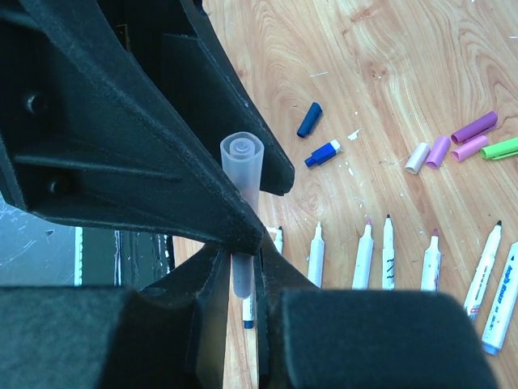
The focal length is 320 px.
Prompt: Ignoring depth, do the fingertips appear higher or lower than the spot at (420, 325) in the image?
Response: higher

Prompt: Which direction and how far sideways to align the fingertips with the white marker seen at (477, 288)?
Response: 0.191 meters right

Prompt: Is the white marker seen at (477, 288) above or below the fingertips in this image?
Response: below

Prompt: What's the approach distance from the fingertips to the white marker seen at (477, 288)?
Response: approximately 0.026 meters

